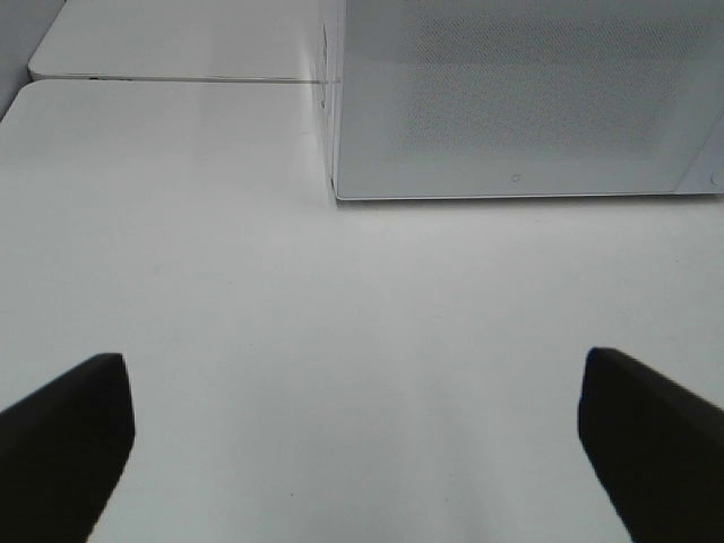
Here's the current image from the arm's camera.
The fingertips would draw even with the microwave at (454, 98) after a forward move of 36.9cm.
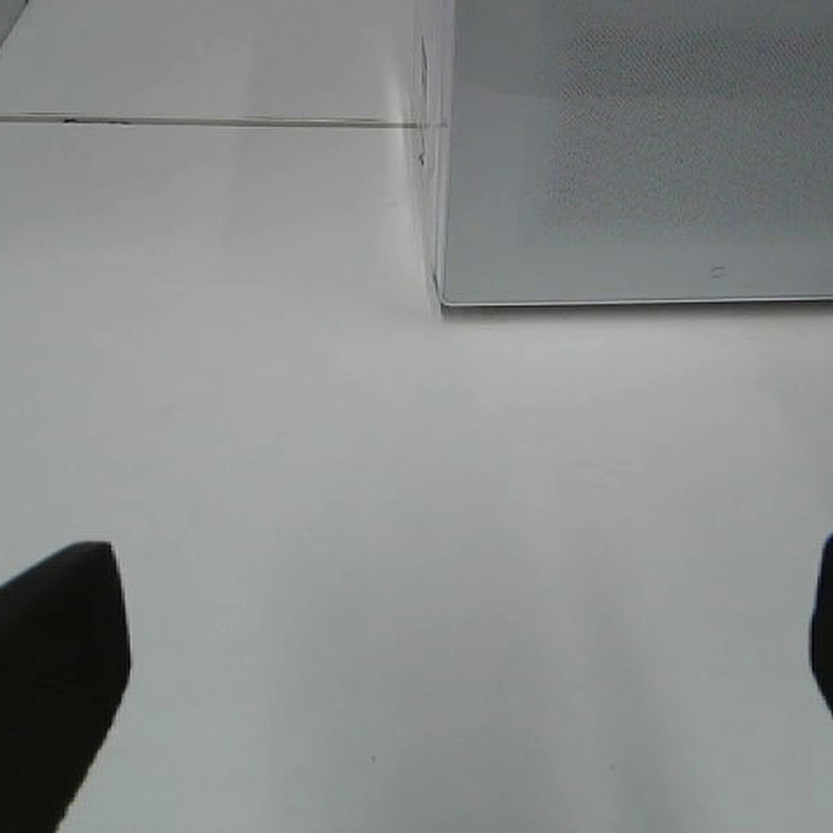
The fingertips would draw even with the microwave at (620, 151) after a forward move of 36.9cm.
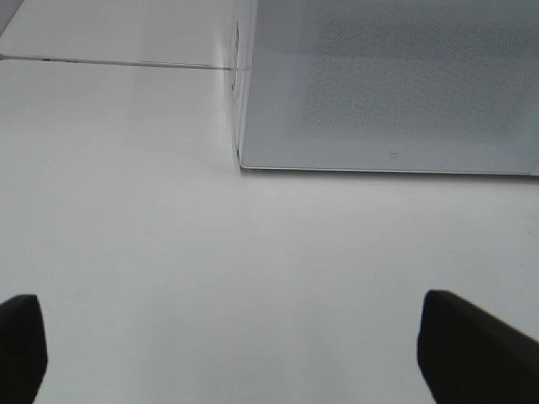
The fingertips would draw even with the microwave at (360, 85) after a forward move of 36.9cm.
